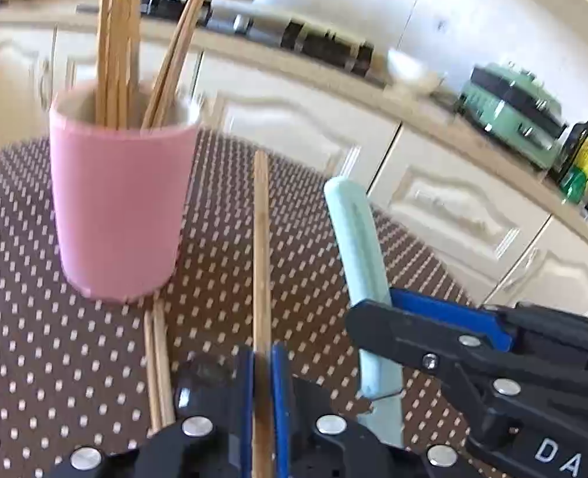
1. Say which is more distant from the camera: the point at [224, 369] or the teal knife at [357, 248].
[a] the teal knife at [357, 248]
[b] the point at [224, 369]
b
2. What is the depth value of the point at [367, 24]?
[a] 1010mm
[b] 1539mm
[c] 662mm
a
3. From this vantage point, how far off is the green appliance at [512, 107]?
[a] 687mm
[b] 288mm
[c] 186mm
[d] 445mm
a
